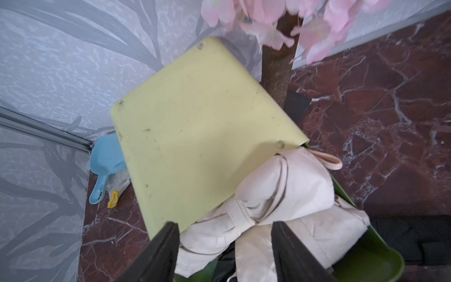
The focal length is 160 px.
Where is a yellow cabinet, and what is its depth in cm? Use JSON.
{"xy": [195, 121], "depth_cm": 18.6}
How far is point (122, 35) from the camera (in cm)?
31.6
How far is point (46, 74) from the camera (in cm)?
34.1
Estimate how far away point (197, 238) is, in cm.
15.4
